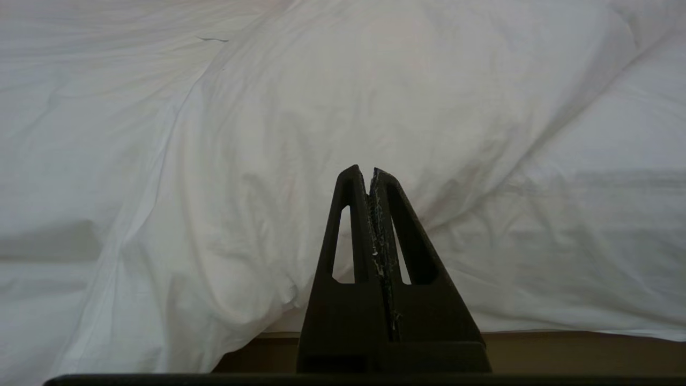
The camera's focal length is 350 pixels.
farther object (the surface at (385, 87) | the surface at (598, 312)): The surface at (598, 312).
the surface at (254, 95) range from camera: 31.8 cm.
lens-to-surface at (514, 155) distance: 31.4 cm.
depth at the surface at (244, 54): 35.8 cm.
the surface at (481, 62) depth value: 33.1 cm.
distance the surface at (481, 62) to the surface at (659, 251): 25.6 cm.
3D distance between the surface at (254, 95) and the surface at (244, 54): 7.0 cm.
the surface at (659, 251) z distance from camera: 33.9 cm.
